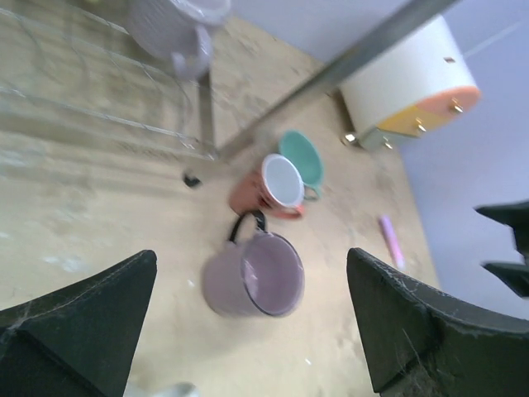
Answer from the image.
Using screen coordinates where y increases downward, is the dy needed to move a cursor from the teal mug to the black handle negative or positive?
Answer: positive
If the teal mug were slid left in the camera's view with the gripper held still, would the two get closer?
Answer: yes
Using screen coordinates where y increases downward, is the dy needed to move a cursor from the black handle to the teal mug negative or positive?
Answer: negative
